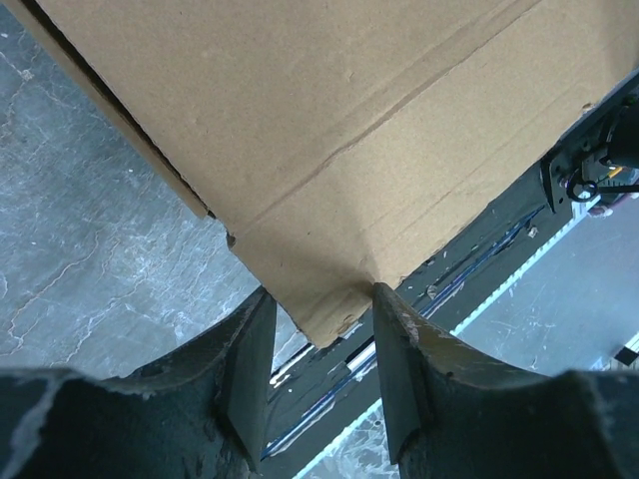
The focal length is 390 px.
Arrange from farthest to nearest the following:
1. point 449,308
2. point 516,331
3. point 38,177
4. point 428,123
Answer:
point 516,331 → point 449,308 → point 38,177 → point 428,123

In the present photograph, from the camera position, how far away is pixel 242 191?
109 mm

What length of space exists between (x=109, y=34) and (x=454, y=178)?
0.374ft

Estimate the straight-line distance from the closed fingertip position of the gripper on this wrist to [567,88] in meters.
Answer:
0.128

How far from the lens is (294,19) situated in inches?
3.96

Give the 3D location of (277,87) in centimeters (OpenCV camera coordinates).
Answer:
(-1.3, -4.1, 10.4)

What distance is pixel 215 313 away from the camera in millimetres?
255

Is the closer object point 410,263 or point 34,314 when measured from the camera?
point 410,263

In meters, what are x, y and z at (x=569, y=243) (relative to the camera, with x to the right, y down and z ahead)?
(0.277, 0.006, 0.438)

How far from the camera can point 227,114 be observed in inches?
3.97

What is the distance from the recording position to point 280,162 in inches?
4.38

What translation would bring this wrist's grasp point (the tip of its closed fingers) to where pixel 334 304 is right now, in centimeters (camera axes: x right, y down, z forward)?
(0.6, 0.5, -0.8)

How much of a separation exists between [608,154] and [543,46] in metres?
0.305

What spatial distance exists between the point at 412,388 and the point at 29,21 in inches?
4.75

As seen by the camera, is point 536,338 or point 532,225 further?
point 536,338

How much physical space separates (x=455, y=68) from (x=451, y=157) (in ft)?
0.097

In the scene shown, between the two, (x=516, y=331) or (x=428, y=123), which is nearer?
(x=428, y=123)

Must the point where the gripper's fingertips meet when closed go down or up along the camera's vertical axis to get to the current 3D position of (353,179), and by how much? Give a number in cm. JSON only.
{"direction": "up", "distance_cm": 3.8}

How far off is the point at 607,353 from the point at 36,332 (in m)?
0.773

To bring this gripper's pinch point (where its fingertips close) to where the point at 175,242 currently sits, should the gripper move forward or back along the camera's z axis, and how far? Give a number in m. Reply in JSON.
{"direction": "forward", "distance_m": 0.075}

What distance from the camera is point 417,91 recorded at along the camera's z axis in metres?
0.123

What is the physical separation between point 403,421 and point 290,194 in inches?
2.66

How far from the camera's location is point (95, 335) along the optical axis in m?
0.222

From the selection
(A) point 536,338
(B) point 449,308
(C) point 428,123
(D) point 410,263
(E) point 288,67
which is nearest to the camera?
(E) point 288,67

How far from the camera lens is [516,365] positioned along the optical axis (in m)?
0.491

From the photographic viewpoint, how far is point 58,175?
0.603ft

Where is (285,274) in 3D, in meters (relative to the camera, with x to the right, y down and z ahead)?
(-0.013, 0.012, 0.126)
